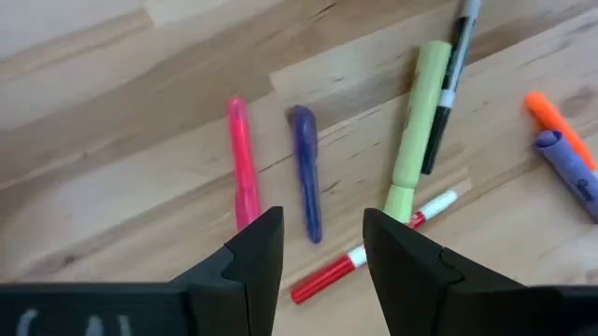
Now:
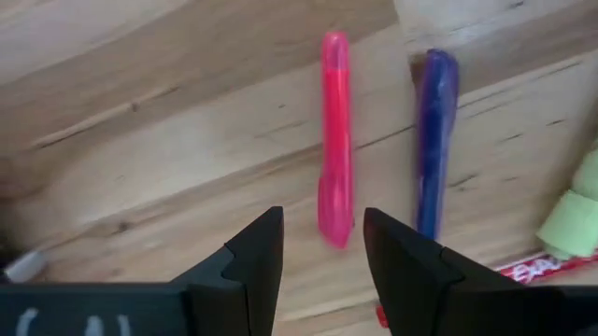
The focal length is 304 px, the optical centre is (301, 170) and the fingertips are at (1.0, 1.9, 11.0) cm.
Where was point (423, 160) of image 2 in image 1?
[302, 176]
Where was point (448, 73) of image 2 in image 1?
[309, 119]
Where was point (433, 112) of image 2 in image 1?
[304, 144]
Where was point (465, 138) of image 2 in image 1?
[326, 159]
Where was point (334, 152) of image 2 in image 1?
[244, 175]
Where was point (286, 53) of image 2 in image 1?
[202, 113]
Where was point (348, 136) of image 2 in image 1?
[251, 164]
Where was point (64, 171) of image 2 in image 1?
[14, 215]
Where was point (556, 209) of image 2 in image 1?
[388, 197]
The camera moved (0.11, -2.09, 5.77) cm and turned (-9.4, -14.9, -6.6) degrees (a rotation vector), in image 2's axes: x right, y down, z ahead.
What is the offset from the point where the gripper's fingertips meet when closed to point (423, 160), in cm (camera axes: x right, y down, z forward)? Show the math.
Match in image 1: (302, 176)
Lens distortion: small
Corrected for the turn = (302, 176) rotated by (9.4, 14.9, 6.6) degrees = (386, 130)
Disparity in x = 386 − 423 = -37 px
Pixels from centre = 386 − 301 = 85 px
Depth = (focal length × move right − pixels from centre × move ahead) / disparity = (304 × 0.11 − 85 × 5.77) / (-37) = (33.44 − 490.45) / (-37) = -457.01 / (-37) = 12.4 cm
Right of the camera = (x − centre x) × depth / focal length = (423 − 301) × 12.4 / 304 = 5.0 cm
Down from the camera = (y − centre y) × depth / focal length = (160 − 170) × 12.4 / 304 = -0.4 cm
Offset = (right, down, depth) − fingertips = (5.0, -0.4, 12.4) − (1.0, 1.9, 11.0) = (4.0, -2.3, 1.4) cm
Would the fingertips close on that exact spot? no
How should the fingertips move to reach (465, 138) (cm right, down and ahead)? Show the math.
Match in image 1: (326, 159)
Lens distortion: small
Corrected for the turn = (326, 159) rotated by (9.4, 14.9, 6.6) degrees = (415, 114)
Disparity in x = 415 − 465 = -50 px
Pixels from centre = 415 − 301 = 114 px
Depth = (focal length × move right − pixels from centre × move ahead) / disparity = (304 × 0.11 − 114 × 5.77) / (-50) = (33.44 − 657.78) / (-50) = -624.34 / (-50) = 12.5 cm
Right of the camera = (x − centre x) × depth / focal length = (465 − 301) × 12.5 / 304 = 6.7 cm
Down from the camera = (y − centre y) × depth / focal length = (138 − 170) × 12.5 / 304 = -1.3 cm
Offset = (right, down, depth) − fingertips = (6.7, -1.3, 12.5) − (1.0, 1.9, 11.0) = (5.7, -3.2, 1.5) cm
Would the fingertips close on that exact spot? no
